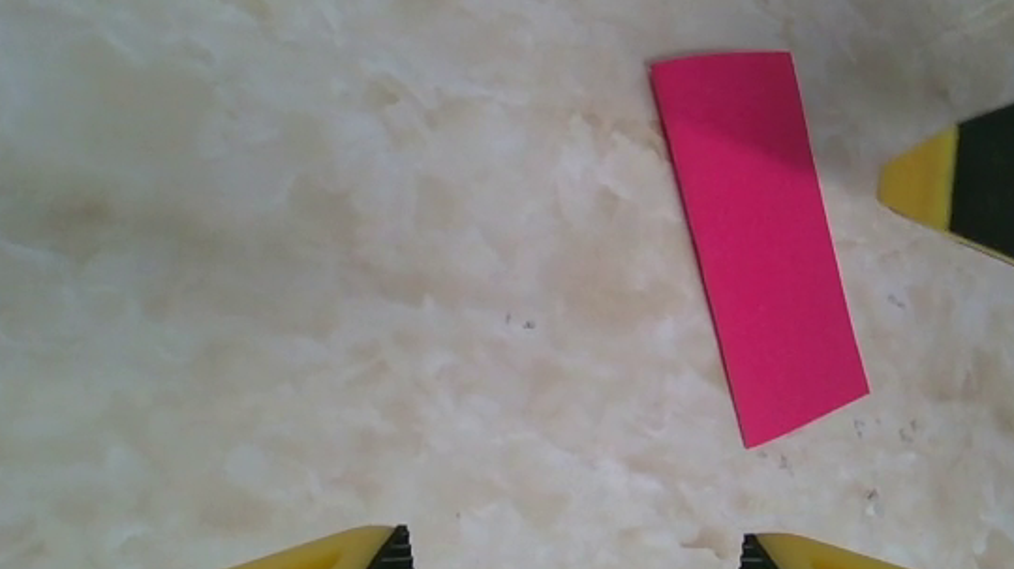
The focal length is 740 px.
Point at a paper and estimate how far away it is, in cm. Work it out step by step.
Location: (731, 111)
Edge pixels: (717, 55), (810, 421)
Apparent size = sqrt((810 - 717)^2 + (421 - 55)^2) = 378 px
True size: about 19.4 cm
Distance = focal length * true size / apparent size = 740 * 19.4 / 378 = 38.0 cm
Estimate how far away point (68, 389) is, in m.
0.233
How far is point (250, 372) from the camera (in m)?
0.259
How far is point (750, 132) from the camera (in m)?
0.385
